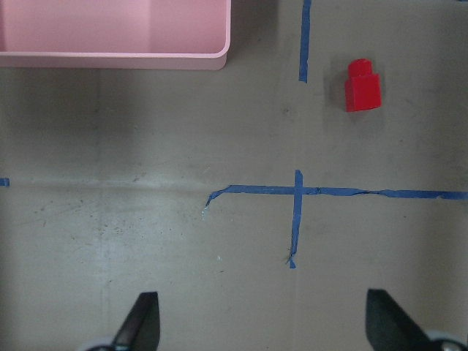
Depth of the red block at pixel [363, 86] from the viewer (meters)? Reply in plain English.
Measured from the camera, the red block at pixel [363, 86] is 0.385m away.

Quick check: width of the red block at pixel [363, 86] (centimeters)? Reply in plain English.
From the image, the width of the red block at pixel [363, 86] is estimated at 4.1cm.

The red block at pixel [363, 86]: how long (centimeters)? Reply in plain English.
The longest side of the red block at pixel [363, 86] is approximately 6.0cm.

